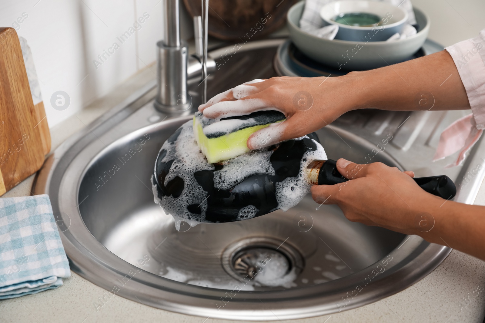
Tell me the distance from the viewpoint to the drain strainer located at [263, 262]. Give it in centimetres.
85.4 cm.

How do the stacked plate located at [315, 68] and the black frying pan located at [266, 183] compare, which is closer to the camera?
The black frying pan.

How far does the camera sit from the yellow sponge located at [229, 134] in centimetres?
67.4 cm.

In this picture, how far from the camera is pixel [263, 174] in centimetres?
69.0 cm.

